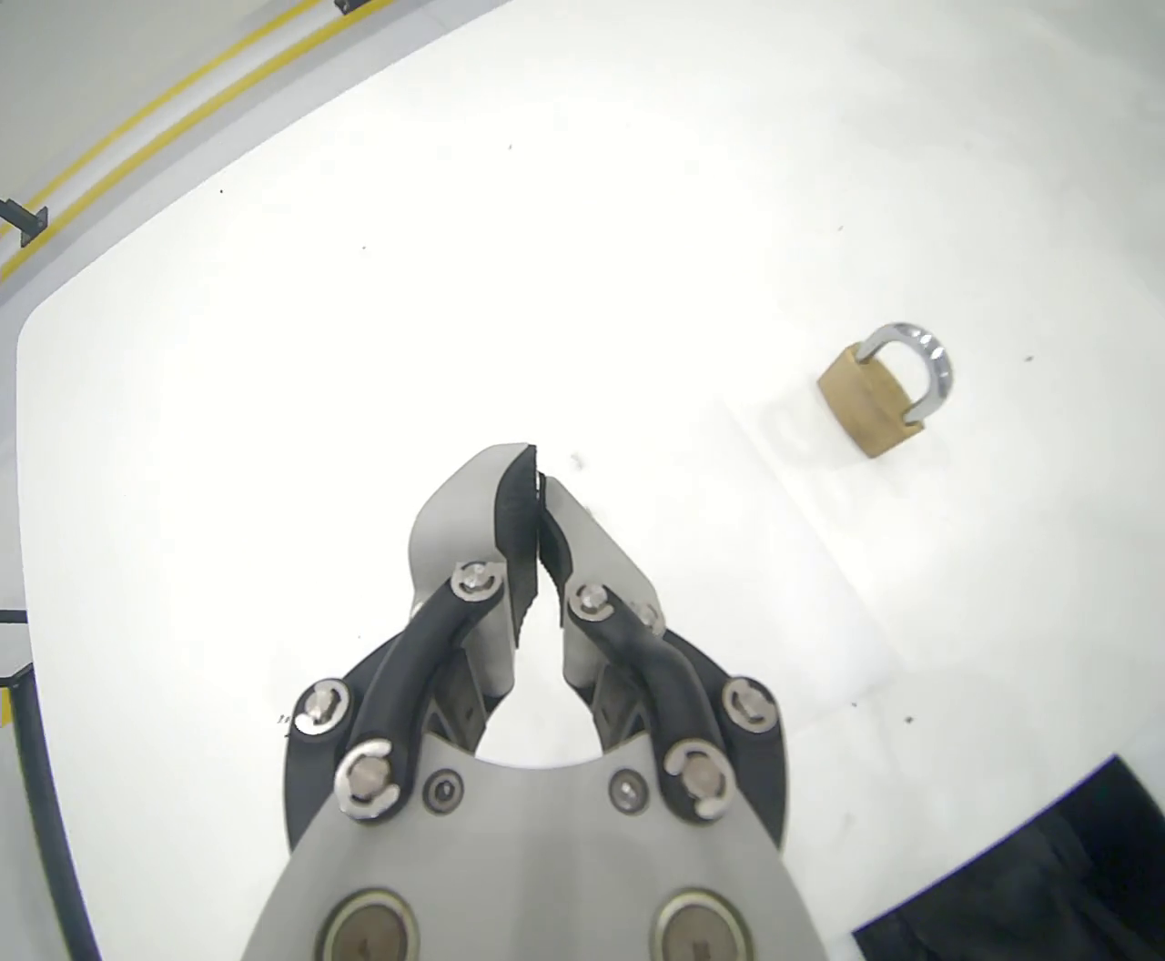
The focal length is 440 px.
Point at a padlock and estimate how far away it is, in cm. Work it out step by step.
Position in the image: (867, 401)
Opposite edges: (865, 340), (918, 432)
Size in pixels = sqrt((918 - 865)**2 + (432 - 340)**2) = 106 px
Real size ~ 4.2 cm
Distance from the camera = focal length * real size / size in pixels = 440 * 4.2 / 106 = 17.4 cm
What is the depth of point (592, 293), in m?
0.239
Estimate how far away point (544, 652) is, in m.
0.193
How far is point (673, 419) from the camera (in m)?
0.212
